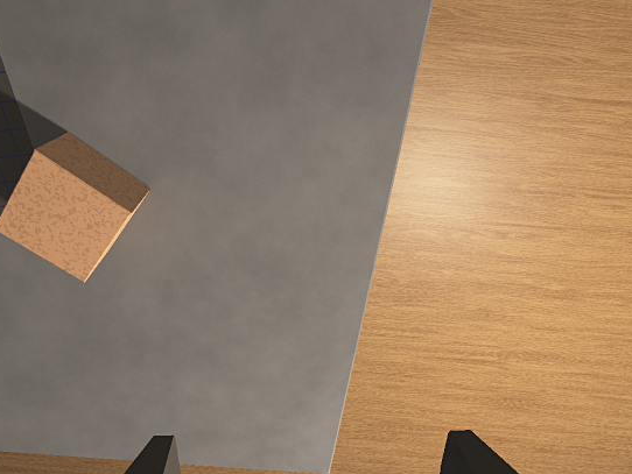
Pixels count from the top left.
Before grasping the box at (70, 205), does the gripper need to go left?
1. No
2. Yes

2.

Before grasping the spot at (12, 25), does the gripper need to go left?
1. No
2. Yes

2.

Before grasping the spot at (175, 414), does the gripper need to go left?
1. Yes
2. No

1.

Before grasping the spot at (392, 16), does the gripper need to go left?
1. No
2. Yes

1.

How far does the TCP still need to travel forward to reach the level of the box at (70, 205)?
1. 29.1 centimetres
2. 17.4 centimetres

2.

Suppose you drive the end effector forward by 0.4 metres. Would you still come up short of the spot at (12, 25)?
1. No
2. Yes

1.

